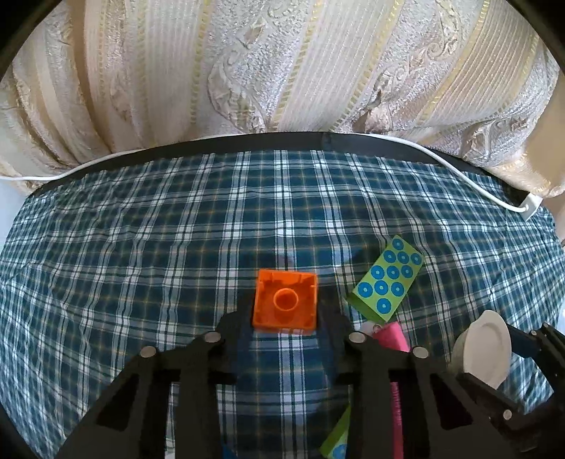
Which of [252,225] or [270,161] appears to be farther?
[270,161]

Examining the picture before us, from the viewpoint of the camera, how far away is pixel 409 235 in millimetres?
160

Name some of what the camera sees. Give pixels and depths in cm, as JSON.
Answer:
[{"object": "dotted green block", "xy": [387, 279], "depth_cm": 12.2}, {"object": "orange brick", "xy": [285, 305], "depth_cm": 10.7}]

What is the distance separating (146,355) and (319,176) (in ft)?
0.618

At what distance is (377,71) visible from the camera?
0.156 meters

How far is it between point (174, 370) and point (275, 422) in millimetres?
69

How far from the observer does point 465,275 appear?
13.8cm

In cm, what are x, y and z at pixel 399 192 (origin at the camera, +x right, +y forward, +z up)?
(11.5, 19.0, 4.6)

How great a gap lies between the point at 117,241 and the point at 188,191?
80mm

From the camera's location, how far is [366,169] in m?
0.206

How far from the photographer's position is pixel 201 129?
0.739 feet

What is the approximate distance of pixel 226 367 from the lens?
6.4 centimetres

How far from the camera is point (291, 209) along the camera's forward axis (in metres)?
0.170

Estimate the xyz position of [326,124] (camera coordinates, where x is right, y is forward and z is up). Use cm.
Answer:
(5.1, 22.7, 13.5)

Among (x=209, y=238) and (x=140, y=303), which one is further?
(x=209, y=238)

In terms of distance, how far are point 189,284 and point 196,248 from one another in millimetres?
27

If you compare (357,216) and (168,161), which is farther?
(168,161)

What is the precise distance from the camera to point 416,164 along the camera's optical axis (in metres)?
0.222
